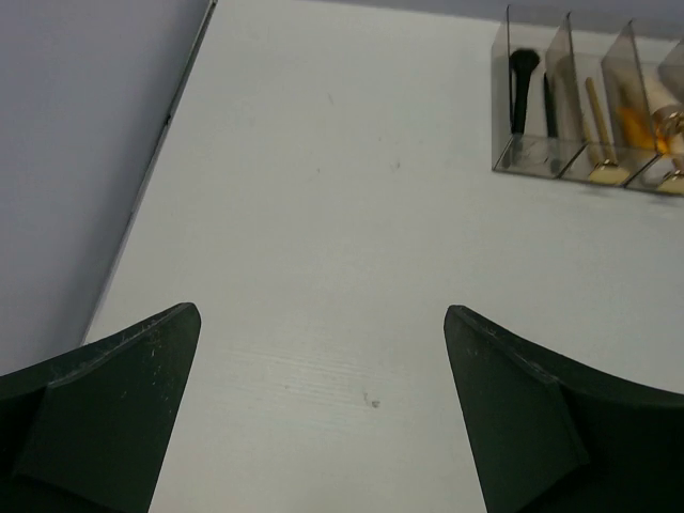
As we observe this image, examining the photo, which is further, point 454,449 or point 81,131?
point 81,131

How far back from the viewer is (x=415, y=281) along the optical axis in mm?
441

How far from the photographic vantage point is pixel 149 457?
11.1 cm

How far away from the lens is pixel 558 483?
0.243 feet

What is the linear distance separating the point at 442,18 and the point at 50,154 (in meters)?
0.544

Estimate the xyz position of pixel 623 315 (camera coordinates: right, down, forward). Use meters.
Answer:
(0.297, 0.054, 0.428)

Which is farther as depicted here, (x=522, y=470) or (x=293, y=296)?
(x=293, y=296)

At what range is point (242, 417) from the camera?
1.264ft

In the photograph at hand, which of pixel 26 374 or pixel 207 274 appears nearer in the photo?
pixel 26 374

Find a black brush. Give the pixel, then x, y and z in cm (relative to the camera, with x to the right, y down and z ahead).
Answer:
(522, 86), at (24.2, -23.2, 54.1)

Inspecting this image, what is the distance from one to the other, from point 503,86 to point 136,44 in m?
0.458

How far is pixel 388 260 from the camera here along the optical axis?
45.1 cm

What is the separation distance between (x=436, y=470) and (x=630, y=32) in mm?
574

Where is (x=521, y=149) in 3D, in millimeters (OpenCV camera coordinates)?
(202, -126, 456)

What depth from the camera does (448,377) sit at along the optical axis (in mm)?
402

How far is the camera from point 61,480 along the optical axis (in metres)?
0.076

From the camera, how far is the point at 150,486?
4.40 inches

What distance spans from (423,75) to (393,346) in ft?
1.224
